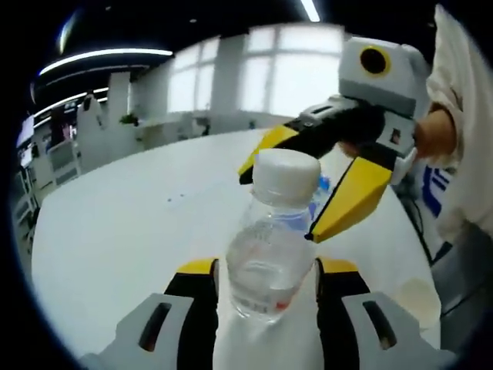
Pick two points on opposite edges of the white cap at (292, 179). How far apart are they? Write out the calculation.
Real span ≈ 3.0 cm
Endpoints: (253, 175), (318, 182)
Span in pixels = √((318 - 253)² + (182 - 175)²) = 65 px
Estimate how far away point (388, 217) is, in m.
0.361
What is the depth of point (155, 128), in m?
2.578
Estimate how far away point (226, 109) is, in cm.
275.9
